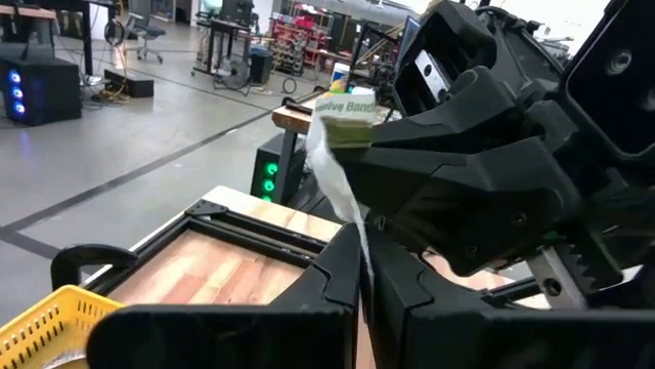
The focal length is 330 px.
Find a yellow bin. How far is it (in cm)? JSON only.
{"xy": [48, 332], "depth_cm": 35.4}
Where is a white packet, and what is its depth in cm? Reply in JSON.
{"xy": [346, 111], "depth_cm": 9.9}
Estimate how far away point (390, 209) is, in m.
0.12
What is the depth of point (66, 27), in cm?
376.8
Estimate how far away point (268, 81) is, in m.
5.24
